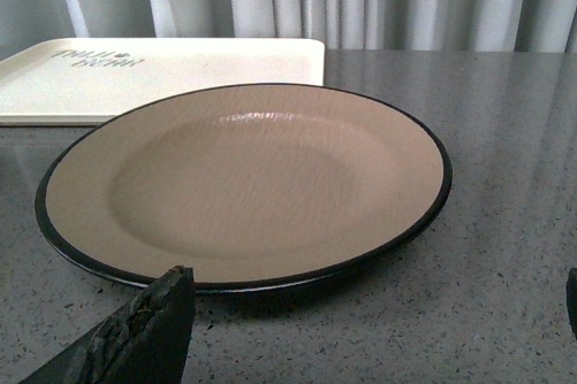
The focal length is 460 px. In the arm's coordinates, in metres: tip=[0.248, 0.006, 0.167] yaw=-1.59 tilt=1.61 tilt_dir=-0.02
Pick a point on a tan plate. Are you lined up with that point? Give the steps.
Tan plate: pixel (262, 186)
Spot straight below the gripper: below the image
Offset right in the image ~ -0.056 m
Offset up in the image ~ 0.180 m
Image right, in the arm's axes = (cos(yaw), sin(yaw)) = (cos(-1.59), sin(-1.59)) = (-0.019, -1.000)
Image up, in the arm's axes = (-sin(yaw), cos(yaw)) = (1.000, -0.019)
Move = offset right * image right + offset up * image up = -0.056 * (-0.019, -1.000) + 0.180 * (1.000, -0.019) = (0.181, 0.053) m
New position = tip + move = (0.248, 0.006) + (0.181, 0.053) = (0.429, 0.059) m
Distance to move = sqrt(0.181**2 + 0.053**2) = 0.189 m
Lined up (within 0.02 m)? 0.189 >= 0.02, so no
